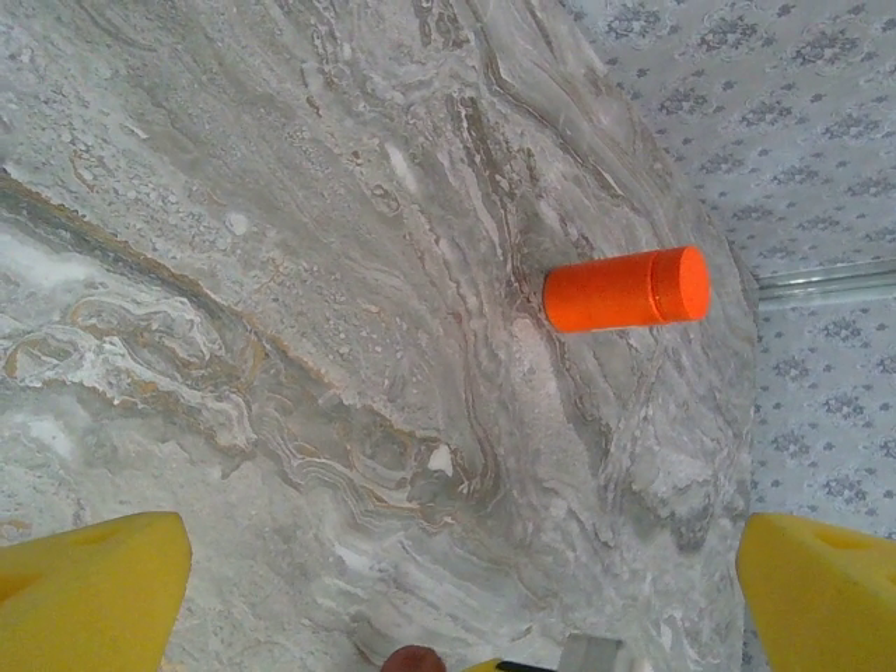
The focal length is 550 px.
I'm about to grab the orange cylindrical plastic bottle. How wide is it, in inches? 1.9
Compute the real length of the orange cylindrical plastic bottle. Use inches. 4.6
